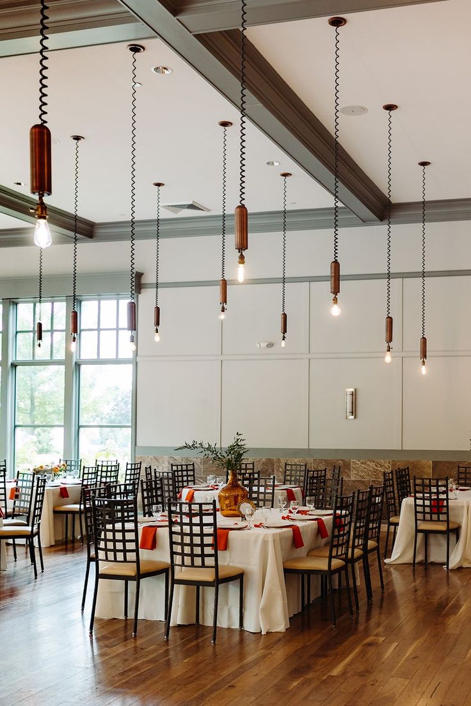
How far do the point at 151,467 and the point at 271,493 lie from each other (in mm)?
4120

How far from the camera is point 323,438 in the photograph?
40.1ft

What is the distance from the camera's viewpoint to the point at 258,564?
6.48 meters

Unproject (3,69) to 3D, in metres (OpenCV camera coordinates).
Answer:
(-2.01, -2.46, 6.91)

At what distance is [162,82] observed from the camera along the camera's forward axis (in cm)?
719

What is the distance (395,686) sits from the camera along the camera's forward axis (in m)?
5.10

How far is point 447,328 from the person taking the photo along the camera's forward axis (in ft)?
38.5

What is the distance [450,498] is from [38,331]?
6.15 meters

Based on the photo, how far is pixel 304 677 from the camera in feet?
17.3

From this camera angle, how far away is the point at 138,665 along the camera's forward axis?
18.1ft

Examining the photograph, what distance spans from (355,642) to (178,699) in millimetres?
1756

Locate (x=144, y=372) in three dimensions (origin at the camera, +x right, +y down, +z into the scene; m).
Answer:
(-1.51, 0.33, 13.31)

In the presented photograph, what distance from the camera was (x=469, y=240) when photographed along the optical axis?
1175 centimetres

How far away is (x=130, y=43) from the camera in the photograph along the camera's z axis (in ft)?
20.8

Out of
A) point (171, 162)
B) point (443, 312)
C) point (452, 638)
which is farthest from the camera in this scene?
point (443, 312)

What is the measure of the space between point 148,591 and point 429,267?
7.04m

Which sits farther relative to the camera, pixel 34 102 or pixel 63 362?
pixel 63 362

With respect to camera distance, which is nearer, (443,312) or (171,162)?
(171,162)

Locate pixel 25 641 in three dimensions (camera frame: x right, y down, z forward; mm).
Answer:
(-1632, 2242, 6195)

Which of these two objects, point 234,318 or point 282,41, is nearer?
point 282,41

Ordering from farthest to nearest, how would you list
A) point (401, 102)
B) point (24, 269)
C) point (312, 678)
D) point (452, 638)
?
point (24, 269) → point (401, 102) → point (452, 638) → point (312, 678)

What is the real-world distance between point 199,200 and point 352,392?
368 centimetres

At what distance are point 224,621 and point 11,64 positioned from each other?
5.03 m
